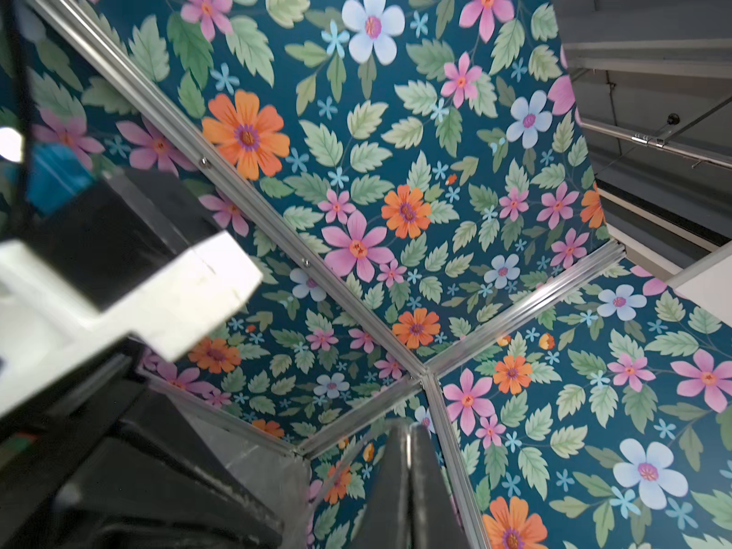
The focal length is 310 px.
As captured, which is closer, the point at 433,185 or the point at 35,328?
the point at 35,328

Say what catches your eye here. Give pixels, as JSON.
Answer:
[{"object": "bare industrial ceiling", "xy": [707, 104]}]

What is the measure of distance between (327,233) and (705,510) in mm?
681

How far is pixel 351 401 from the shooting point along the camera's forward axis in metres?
0.858

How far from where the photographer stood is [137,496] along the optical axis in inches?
4.26

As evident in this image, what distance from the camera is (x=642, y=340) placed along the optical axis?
53.2 centimetres

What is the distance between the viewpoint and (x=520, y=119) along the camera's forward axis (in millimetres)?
508

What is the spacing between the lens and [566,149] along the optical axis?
54.3cm

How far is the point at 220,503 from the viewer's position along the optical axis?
4.88 inches

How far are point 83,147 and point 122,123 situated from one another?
68 millimetres

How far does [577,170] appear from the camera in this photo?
567 millimetres

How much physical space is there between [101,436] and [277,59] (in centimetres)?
46.5

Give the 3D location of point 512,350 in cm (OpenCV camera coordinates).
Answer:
(35.1, 16.8, 69.9)

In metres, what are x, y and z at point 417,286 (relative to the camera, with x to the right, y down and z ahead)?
(0.119, 0.023, 0.675)

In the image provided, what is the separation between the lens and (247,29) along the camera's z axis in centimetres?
41.8

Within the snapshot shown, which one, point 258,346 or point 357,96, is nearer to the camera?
point 357,96

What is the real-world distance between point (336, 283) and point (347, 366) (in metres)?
0.255

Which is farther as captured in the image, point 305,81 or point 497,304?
point 497,304
